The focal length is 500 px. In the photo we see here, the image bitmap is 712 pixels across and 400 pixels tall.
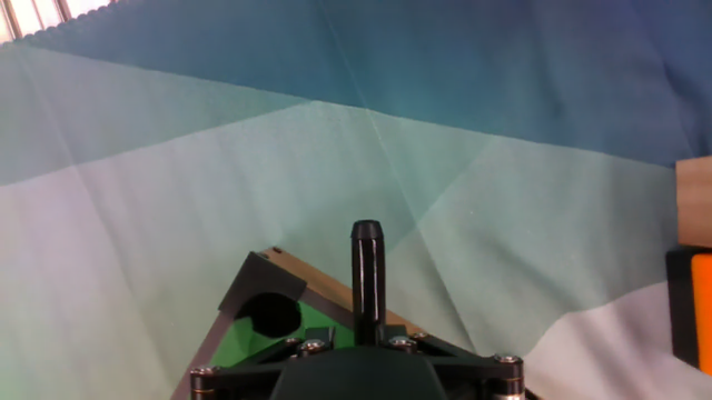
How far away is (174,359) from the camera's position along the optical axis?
1.219 ft

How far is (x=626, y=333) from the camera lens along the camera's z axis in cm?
36.1

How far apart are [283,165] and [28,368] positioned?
244 millimetres

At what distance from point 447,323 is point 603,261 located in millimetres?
120

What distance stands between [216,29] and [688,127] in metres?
0.347

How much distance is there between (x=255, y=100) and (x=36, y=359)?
0.253m

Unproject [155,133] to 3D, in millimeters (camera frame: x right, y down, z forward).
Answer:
(-151, -54, 371)

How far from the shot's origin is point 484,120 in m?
0.364

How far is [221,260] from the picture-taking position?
0.370 m

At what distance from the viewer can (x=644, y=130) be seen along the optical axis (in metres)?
0.360

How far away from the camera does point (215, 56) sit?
369mm

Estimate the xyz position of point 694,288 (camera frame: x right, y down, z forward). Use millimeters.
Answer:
(218, 53, 328)

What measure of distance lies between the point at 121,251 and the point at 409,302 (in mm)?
215

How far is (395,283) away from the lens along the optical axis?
14.42 inches

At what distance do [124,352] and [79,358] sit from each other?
0.034 metres

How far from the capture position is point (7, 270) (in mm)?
375

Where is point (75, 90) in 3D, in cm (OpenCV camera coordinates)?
(-21.0, -8.6, 37.1)

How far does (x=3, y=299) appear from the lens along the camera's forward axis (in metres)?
0.375

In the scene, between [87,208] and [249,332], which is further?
[87,208]

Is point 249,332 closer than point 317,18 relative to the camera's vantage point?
Yes
